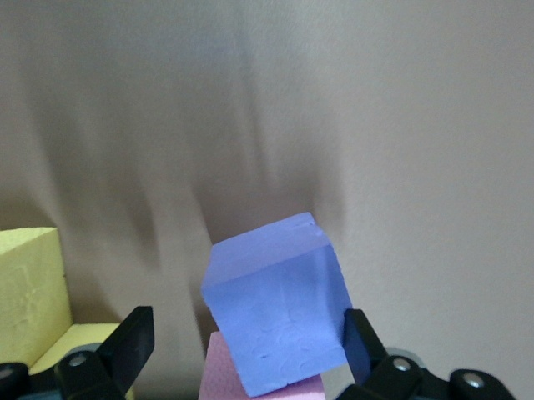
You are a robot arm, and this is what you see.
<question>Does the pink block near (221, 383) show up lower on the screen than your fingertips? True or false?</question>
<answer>True.</answer>
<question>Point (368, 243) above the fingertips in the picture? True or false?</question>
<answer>True.</answer>
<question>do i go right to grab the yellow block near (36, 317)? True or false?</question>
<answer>False.</answer>
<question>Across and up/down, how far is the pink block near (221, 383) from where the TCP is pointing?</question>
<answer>13 millimetres left, then 24 millimetres down.</answer>
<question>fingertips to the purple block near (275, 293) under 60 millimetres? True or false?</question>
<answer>True.</answer>
